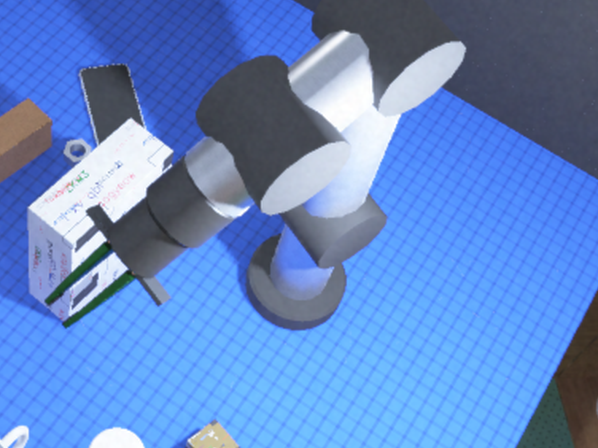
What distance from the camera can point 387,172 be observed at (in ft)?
5.089

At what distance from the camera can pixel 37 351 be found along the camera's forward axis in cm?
133.0

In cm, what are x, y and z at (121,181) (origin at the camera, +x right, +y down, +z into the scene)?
(-19.1, -4.5, 122.8)

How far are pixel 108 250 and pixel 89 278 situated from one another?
30.2 cm

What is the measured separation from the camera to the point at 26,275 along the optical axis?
137.5cm

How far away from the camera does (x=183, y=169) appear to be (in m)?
0.974

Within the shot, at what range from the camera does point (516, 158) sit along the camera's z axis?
160.4 centimetres

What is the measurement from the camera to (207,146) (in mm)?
968

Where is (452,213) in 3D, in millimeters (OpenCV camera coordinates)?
(204, -14, 1538)

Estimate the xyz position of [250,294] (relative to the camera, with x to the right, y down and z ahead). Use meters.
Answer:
(-0.059, 0.086, 1.402)

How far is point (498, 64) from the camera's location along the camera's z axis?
1.550m

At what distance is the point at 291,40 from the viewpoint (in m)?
1.634

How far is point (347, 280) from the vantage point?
1.457m
